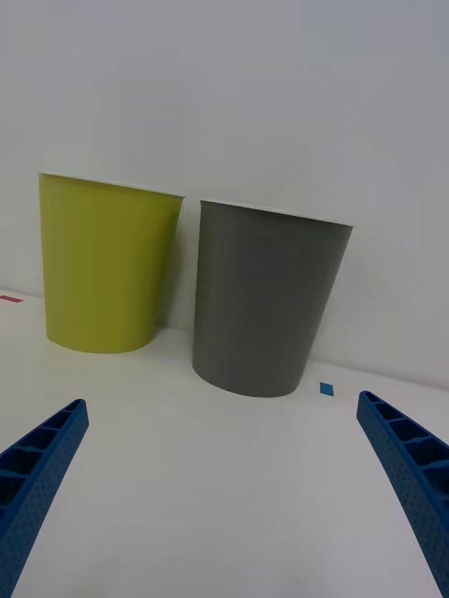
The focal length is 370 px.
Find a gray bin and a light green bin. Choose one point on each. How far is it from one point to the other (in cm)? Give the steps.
Gray bin: at (261, 295), depth ~ 42.2 cm
Light green bin: at (105, 266), depth ~ 46.8 cm
Difference across the image ~ 19.8 cm
Depth difference = 46.8 - 42.2 = 4.6 cm
Distance = sqrt(difference across the image**2 + depth difference**2) = sqrt(19.8**2 + 4.6**2) = 20.3 cm
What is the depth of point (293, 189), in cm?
56.4
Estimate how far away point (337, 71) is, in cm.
51.0
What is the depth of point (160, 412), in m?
0.40
